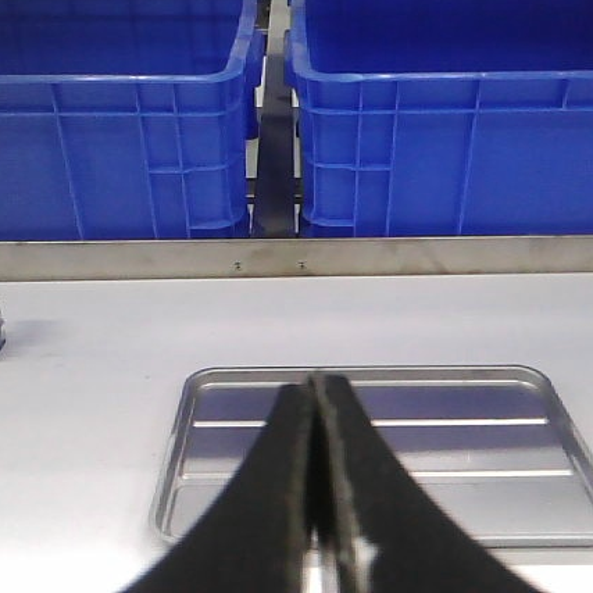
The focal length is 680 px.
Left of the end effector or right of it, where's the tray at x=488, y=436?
right
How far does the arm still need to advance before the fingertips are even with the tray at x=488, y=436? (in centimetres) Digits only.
24.5
